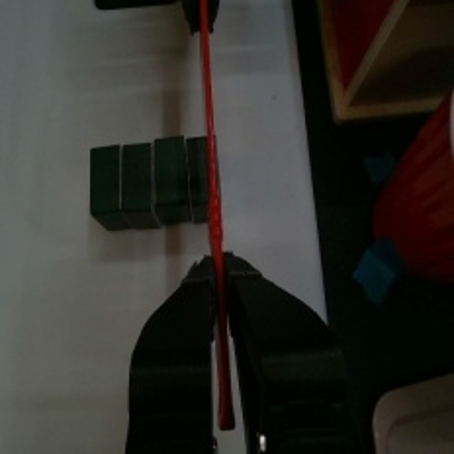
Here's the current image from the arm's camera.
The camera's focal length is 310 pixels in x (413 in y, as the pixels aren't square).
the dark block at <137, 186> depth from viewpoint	8 inches
